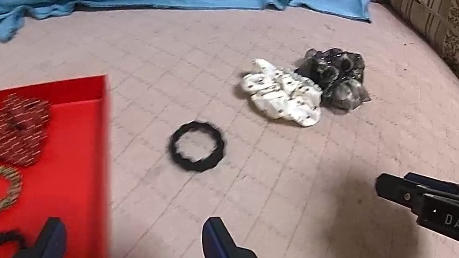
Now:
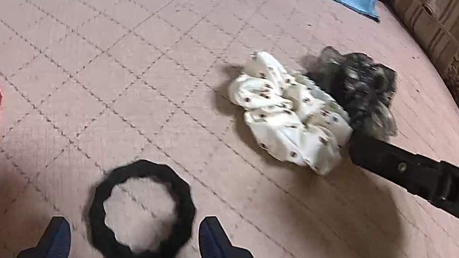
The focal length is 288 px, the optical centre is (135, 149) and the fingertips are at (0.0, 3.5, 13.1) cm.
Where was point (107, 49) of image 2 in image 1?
[168, 70]
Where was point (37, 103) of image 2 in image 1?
[133, 100]
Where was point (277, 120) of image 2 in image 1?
[270, 95]
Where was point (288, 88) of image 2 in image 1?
[277, 77]
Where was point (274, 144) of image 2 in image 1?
[269, 108]
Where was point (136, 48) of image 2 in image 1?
[186, 68]
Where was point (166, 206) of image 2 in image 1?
[211, 143]
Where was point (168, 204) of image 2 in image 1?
[212, 142]
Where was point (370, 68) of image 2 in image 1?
[336, 55]
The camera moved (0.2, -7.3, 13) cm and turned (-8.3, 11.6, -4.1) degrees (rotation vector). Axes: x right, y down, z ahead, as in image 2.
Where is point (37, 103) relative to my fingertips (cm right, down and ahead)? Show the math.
In image 1: (133, 100)
Lens distortion: small
Corrected for the turn = (133, 100) rotated by (8.3, -11.6, 4.1) degrees = (78, 52)
Shift in y = 52 - 103 = -51 px
Pixels from centre = 52 - 149 = -97 px
Depth = (focal length * move down - pixels from centre * move ahead) / shift = (288 * (-7.3) - (-97) * 13) / (-51) = (-2102.4 - (-1261)) / (-51) = -841.4 / (-51) = 16.5 cm
Right of the camera: about -5.9 cm
Down from the camera: about -2.8 cm
From the fingertips = (right, down, depth) - fingertips = (-5.9, -2.8, 16.5) - (0.0, 3.5, 13.1) = (-5.9, -6.3, 3.4) cm
Between the fingers? no
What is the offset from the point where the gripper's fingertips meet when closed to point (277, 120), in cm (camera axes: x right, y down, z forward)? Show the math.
In image 1: (270, 95)
Lens distortion: too large to triangulate
Depth by eye: about 16.5 cm
Right of the camera: about 8.9 cm
Down from the camera: about -1.8 cm
From the fingertips = (right, down, depth) - fingertips = (8.9, -1.8, 16.5) - (0.0, 3.5, 13.1) = (8.9, -5.3, 3.4) cm
Between the fingers? no
